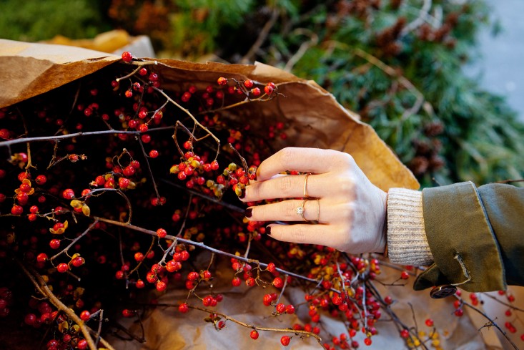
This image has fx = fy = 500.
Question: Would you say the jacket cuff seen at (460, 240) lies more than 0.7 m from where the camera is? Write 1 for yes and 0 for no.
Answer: 0

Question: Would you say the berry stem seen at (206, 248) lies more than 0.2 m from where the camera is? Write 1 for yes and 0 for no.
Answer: 1

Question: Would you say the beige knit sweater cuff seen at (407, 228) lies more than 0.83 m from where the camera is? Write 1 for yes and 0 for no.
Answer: 0

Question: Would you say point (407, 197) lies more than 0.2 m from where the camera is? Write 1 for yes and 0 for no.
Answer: 1

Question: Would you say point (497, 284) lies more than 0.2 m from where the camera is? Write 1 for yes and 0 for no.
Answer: 1

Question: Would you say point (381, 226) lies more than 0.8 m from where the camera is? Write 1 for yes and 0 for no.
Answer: 0

